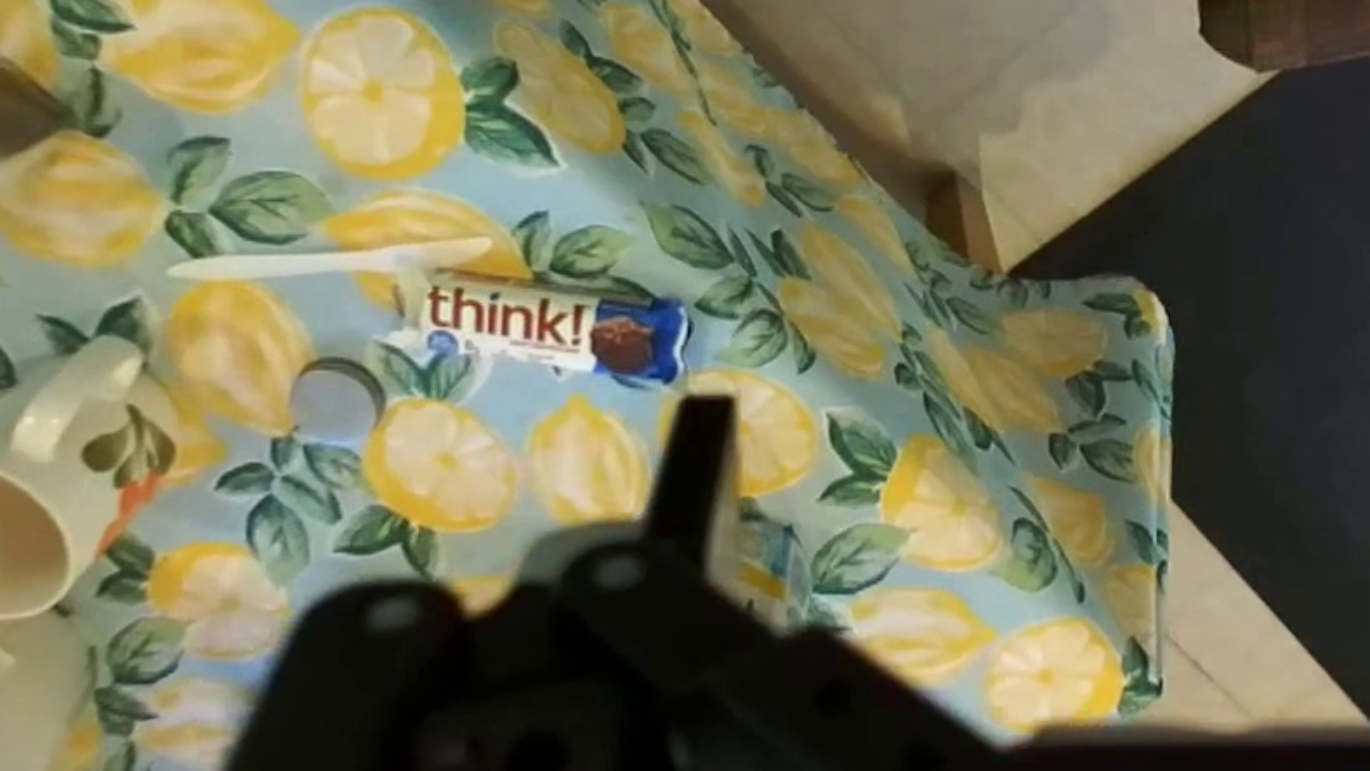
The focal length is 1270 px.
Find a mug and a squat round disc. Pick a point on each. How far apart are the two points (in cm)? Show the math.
Mug: at (84, 483), depth ≈ 54.9 cm
Squat round disc: at (335, 400), depth ≈ 63.1 cm
Difference in the image plane ≈ 8.0 cm
Depth difference = 63.1 − 54.9 = 8.2 cm
Straight-line distance = √(difference in the image plane² + depth difference²) = √(8.0² + 8.2²) = 11.5 cm
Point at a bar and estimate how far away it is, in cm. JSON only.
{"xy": [553, 327], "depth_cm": 59.2}
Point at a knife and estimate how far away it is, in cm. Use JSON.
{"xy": [327, 261], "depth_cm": 60.1}
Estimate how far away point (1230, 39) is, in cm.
86.5
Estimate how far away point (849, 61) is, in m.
1.34
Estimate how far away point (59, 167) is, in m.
0.58
